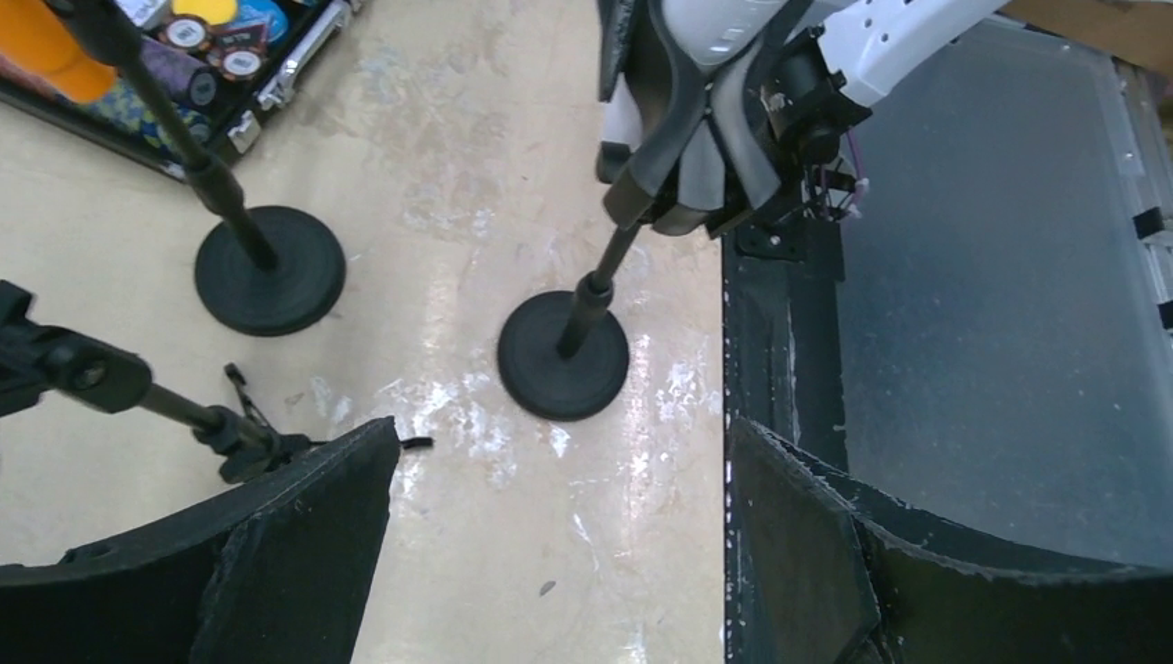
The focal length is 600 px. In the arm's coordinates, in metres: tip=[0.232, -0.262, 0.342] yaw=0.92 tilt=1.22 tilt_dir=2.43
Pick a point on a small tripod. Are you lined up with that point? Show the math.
Small tripod: at (58, 360)
Where the gripper would land if it went straight down: (508, 523)
Offset right in the image ~ -0.142 m
Offset up in the image ~ 0.024 m
Image right, in the arm's axes = (cos(yaw), sin(yaw)) = (cos(0.92), sin(0.92)) = (0.606, 0.796)
Image up, in the arm's axes = (-sin(yaw), cos(yaw)) = (-0.796, 0.606)
Move = offset right * image right + offset up * image up = -0.142 * (0.606, 0.796) + 0.024 * (-0.796, 0.606) = (-0.105, -0.098) m
Goal = tip + move = (0.232, -0.262) + (-0.105, -0.098) = (0.127, -0.360) m
Distance to move = sqrt((-0.105)**2 + (-0.098)**2) = 0.144 m
Lined up (within 0.02 m)? 0.144 >= 0.02, so no
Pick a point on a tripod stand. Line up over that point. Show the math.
Tripod stand: at (270, 262)
Where the gripper would land if it went straight down: (508, 523)
Offset right in the image ~ -0.193 m
Offset up in the image ~ 0.185 m
Image right, in the arm's axes = (cos(yaw), sin(yaw)) = (cos(0.92), sin(0.92)) = (0.606, 0.796)
Image up, in the arm's axes = (-sin(yaw), cos(yaw)) = (-0.796, 0.606)
Move = offset right * image right + offset up * image up = -0.193 * (0.606, 0.796) + 0.185 * (-0.796, 0.606) = (-0.264, -0.042) m
Goal = tip + move = (0.232, -0.262) + (-0.264, -0.042) = (-0.032, -0.304) m
Distance to move = sqrt((-0.264)**2 + (-0.042)**2) = 0.267 m
Lined up before the move (within 0.02 m)? 0.267 >= 0.02, so no
